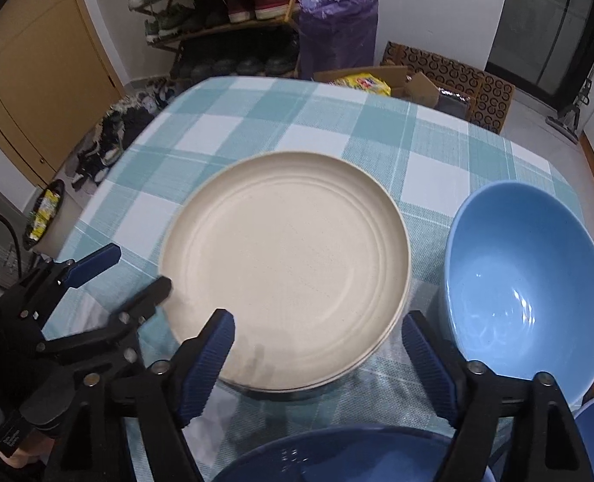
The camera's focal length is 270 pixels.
Length of the straight line joining point (444, 143) and the upright blue bowl located at (525, 293)? No need to be exact.
=> 8 in
What is the Euclidean distance between point (293, 98) and point (115, 302)? No need to be exact.
=> 14 in
How far back from the lens is the upright blue bowl located at (525, 293)? No need to be exact.
=> 7 in
